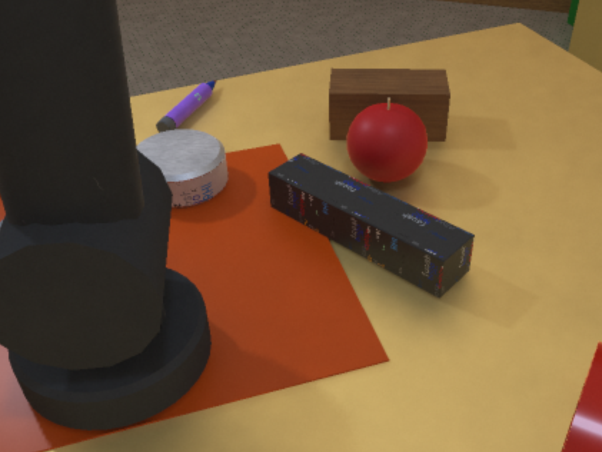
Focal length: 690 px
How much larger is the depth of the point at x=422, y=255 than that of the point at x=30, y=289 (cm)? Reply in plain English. The point at x=422, y=255 is 13.1 centimetres farther back.
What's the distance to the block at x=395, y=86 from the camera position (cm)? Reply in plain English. About 67.3 centimetres.
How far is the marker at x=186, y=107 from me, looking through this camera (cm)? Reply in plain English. 73.2 centimetres or so.
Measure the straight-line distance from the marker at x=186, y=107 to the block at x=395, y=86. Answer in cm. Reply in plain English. Straight line: 21.9 centimetres.
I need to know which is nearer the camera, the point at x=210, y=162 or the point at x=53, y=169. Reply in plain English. The point at x=53, y=169, I think.
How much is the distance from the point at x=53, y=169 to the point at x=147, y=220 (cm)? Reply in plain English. About 7.1 centimetres apart.
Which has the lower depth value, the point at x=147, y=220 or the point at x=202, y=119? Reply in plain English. The point at x=147, y=220.
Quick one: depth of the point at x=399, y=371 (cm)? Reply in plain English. About 45.8 centimetres from the camera.
